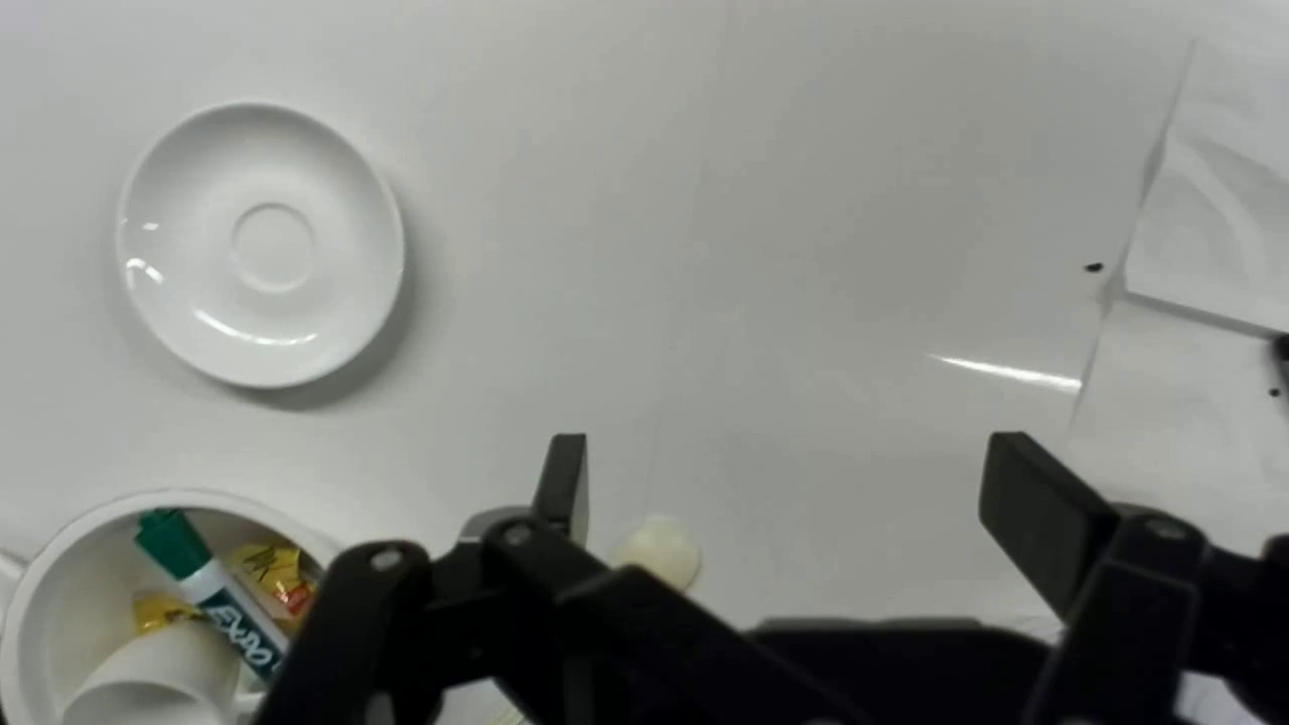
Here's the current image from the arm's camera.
**Width across the flatter white saucer, please.
A. 11.9cm
B. 21.5cm**
A.

**the depth at the white bowl?
A. 30.6cm
B. 15.3cm**
A.

**What's the as-the-crow-flies distance from the green marker at x=224, y=598 to the flatter white saucer at x=268, y=248?
A. 9.7cm
B. 39.2cm
C. 24.6cm
D. 15.5cm**
D.

**how far away is the flatter white saucer from the camera in this shot
A. 131.3cm
B. 33.6cm
C. 66.5cm
D. 17.0cm**
B.

